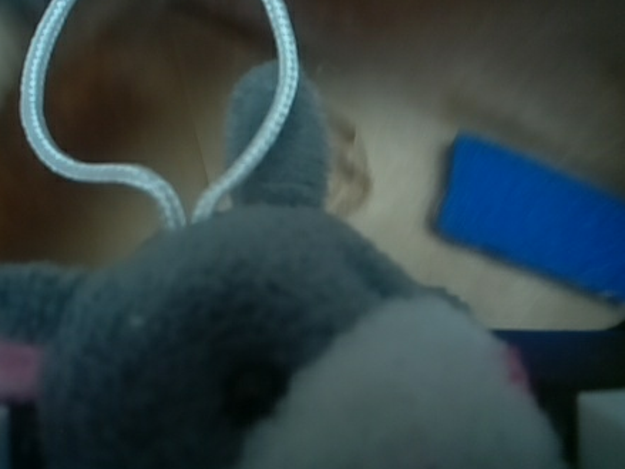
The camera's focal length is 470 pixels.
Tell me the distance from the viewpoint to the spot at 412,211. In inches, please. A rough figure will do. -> Somewhere near 6 in.
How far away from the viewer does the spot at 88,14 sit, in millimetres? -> Looks like 161 mm.
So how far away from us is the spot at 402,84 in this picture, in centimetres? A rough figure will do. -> Approximately 16 cm.
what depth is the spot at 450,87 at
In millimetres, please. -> 157 mm from the camera.
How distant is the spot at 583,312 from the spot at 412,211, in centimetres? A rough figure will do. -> approx 7 cm
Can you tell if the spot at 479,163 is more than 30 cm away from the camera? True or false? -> false
